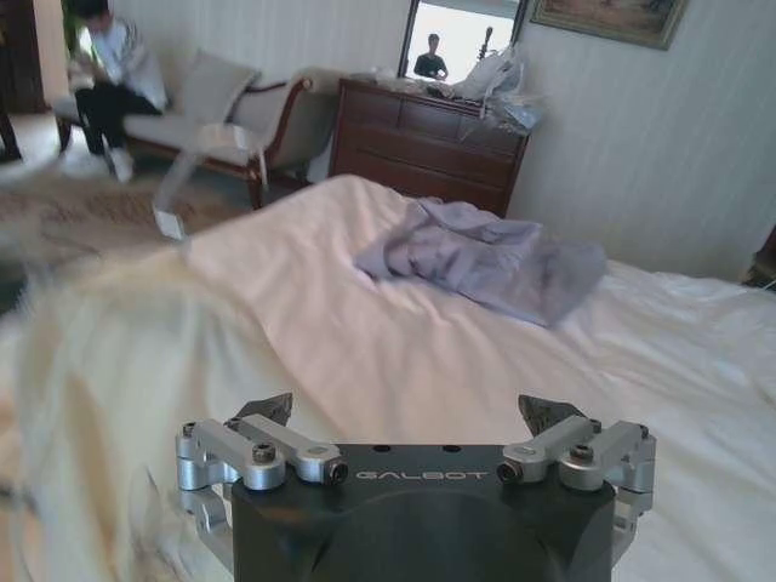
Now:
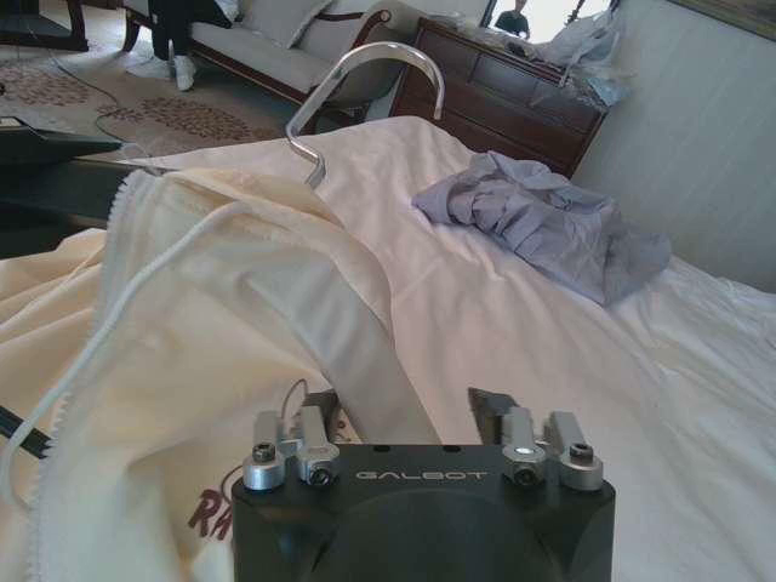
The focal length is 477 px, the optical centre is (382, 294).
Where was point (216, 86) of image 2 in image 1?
[156, 172]
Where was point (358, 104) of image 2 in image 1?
[297, 166]
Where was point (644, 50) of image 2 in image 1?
[550, 73]
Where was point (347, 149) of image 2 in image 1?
[286, 223]
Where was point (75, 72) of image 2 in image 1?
[12, 184]
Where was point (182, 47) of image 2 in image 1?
[117, 141]
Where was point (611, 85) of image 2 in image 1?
[527, 109]
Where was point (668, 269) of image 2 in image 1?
[606, 275]
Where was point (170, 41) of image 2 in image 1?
[103, 137]
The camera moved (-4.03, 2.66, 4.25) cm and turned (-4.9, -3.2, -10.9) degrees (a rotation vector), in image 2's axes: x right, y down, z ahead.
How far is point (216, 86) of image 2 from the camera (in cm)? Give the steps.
Match in image 1: (156, 172)
Lens distortion: small
Without the rotation = (156, 172) rotated by (4.9, 3.2, 10.9) degrees = (212, 92)
Disparity in y = 92 - 86 = 6 px, too small to triangulate
Depth by eye ≈ 328.9 cm
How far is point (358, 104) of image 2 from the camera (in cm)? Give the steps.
Match in image 1: (297, 166)
Lens distortion: small
Without the rotation = (297, 166) rotated by (4.9, 3.2, 10.9) degrees = (352, 111)
Disparity in y = 111 - 104 = 7 px, too small to triangulate
Depth by eye ≈ 322.3 cm
